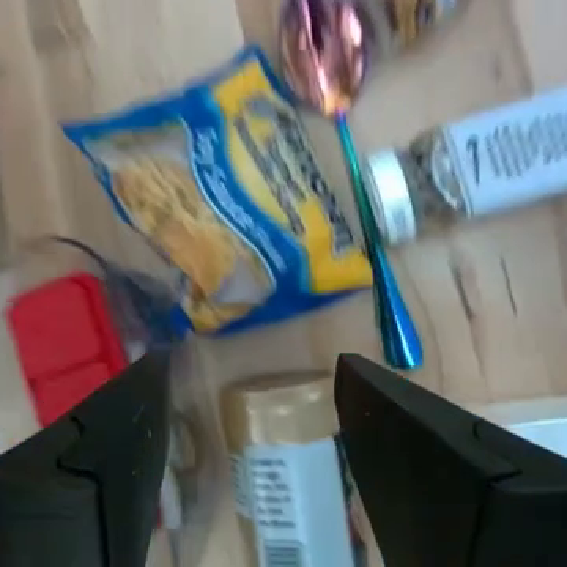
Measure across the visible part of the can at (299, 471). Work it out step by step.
Physical span: about 4.7 cm
Endpoints: (236, 478), (337, 467)
Apparent span = sqrt((337 - 236)^2 + (478 - 467)^2) = 102 px
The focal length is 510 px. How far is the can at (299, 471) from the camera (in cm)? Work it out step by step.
Depth = focal length * physical span / apparent span = 510 * 4.7 / 102 = 23.5 cm
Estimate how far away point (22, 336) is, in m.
0.23
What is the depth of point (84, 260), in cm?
31.4
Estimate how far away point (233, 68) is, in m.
0.28
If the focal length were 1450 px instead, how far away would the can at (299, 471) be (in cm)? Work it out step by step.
Depth = focal length * physical span / apparent span = 1450 * 4.7 / 102 = 66.8 cm
